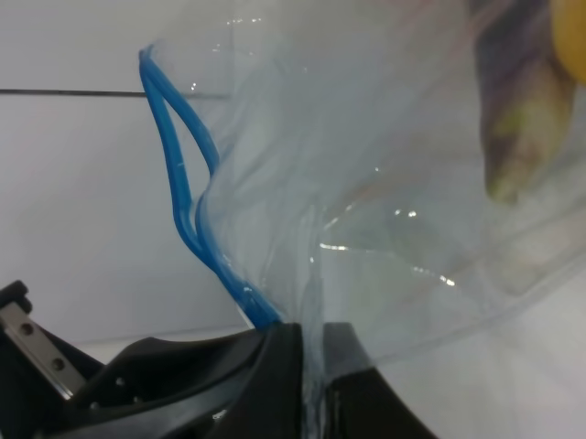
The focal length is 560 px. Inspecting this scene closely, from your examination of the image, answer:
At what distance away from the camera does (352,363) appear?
0.097 metres

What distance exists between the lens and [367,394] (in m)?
0.088

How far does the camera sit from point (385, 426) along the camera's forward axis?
80 mm

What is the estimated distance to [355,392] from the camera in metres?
0.088

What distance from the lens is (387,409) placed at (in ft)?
0.277

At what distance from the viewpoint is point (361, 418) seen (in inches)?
3.23

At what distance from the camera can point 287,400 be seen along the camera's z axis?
8.5 cm

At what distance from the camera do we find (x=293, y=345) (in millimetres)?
103
